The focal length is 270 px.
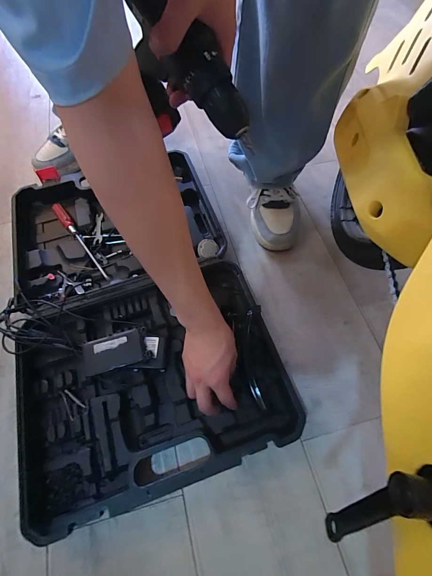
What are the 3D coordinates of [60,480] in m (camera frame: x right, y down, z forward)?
(-0.228, 0.283, 0.400)

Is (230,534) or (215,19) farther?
(230,534)

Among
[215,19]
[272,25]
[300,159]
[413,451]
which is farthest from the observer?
[300,159]

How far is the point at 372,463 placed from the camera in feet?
1.38

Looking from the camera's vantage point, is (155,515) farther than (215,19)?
Yes

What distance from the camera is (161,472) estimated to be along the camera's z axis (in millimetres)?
421

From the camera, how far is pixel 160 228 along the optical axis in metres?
0.28

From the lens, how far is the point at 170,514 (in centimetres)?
39.7

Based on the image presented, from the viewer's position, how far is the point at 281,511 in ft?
1.31

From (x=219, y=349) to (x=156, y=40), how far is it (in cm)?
33.6

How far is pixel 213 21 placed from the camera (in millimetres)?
247

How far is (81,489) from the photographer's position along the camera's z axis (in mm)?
404

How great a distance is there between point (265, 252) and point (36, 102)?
0.86 metres

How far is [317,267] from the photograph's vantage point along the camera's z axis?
57.0cm

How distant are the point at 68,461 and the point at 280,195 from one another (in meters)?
0.61

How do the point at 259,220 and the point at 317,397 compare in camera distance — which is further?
the point at 259,220

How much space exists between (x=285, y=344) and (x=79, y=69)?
0.47 m

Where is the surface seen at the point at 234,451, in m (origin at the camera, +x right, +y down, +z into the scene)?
(0.027, 0.236, 0.394)

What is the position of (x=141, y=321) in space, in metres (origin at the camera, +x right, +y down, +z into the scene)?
(-0.137, 0.061, 0.505)

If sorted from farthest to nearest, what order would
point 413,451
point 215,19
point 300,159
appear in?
point 300,159
point 215,19
point 413,451

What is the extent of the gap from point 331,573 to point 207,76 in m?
0.62

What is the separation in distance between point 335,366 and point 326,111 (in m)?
0.43

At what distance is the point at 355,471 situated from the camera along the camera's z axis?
41.8 centimetres
